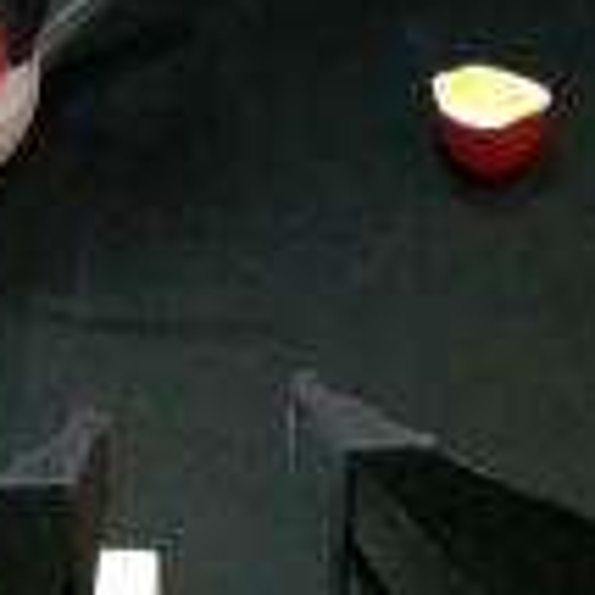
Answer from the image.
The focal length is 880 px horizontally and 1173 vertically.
(1) What is the depth value of the spot at pixel (13, 269)? Answer in a sentence.
Solution: It's roughly 372 mm from the lens.
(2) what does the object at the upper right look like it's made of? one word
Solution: Plastic
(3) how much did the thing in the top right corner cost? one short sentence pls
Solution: I can't tell its price from the photo.
(4) I want to know how far the spot at pixel (503, 69) is from the table at (481, 364). Tell me briefly.
Solution: Around 159 mm.
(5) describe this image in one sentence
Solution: A dark gripper with two fingers is over a dark surface, with a small red, white and yellow object at the upper right, part of a pale item at the left edge and a white piece at the bottom.
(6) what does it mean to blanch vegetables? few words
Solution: Boil briefly, then chill in ice water
(7) Determine whether the spot at pixel (113, 364) or the spot at pixel (147, 152) is closer to the camera. Answer in a sentence.
Solution: The nearer one is the spot at pixel (113, 364).
(8) The table at (481, 364) is less than 800 mm from camera, true?
Solution: Yep
